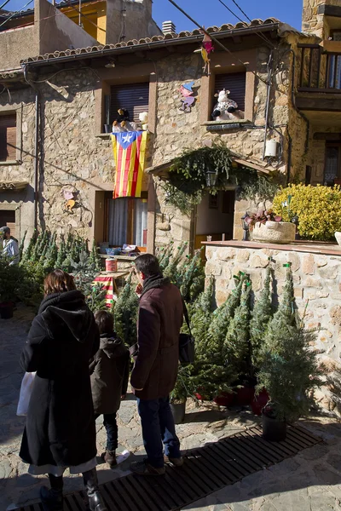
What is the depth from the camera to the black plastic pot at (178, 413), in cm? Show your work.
Opposite edges: (178, 402), (178, 424)
True span across the view ≈ 22.3 cm
Apparent span = 424 − 402 = 22 px
Focal length ≈ 420 px
Distance from the camera = focal length × true span ÷ apparent span = 420 × 22.3 ÷ 22 = 425.7 cm
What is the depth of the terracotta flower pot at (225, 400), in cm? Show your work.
Opposite edges: (214, 399), (234, 399)
True span across the view ≈ 22.9 cm
Apparent span = 234 − 214 = 20 px
Distance from the camera = focal length × true span ÷ apparent span = 420 × 22.9 ÷ 20 = 480.9 cm
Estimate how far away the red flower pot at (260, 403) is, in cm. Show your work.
Opposite edges: (266, 390), (253, 413)
True span across the view ≈ 27.7 cm
Apparent span = √((266 − 253)² + (413 − 390)²) = 26 px
Distance from the camera = focal length × true span ÷ apparent span = 420 × 27.7 ÷ 26 = 447.5 cm
